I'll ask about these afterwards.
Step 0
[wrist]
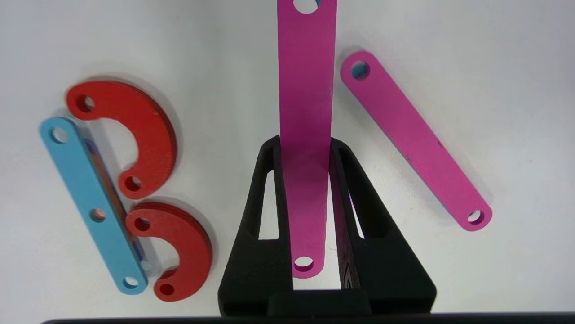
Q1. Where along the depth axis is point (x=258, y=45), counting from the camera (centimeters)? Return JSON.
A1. {"result_cm": 15.6}

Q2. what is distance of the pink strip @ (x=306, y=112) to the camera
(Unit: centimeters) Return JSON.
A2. {"result_cm": 11.6}

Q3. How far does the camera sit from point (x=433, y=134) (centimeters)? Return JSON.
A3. {"result_cm": 15.8}

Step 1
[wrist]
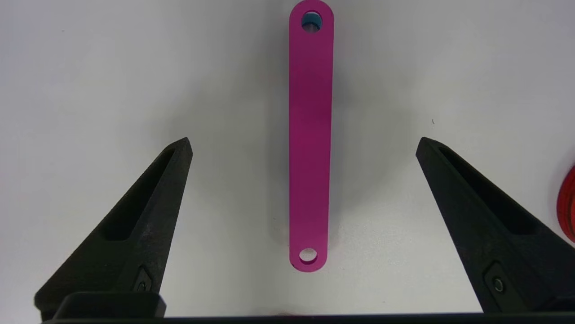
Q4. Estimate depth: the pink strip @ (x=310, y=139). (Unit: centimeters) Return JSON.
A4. {"result_cm": 13.3}

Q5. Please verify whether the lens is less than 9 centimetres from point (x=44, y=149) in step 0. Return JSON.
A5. {"result": false}

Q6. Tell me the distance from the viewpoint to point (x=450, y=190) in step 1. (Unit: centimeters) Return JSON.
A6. {"result_cm": 9.7}

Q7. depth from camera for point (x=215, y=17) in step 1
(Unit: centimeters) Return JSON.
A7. {"result_cm": 14.1}

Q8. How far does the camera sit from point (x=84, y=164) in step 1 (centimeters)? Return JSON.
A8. {"result_cm": 15.3}

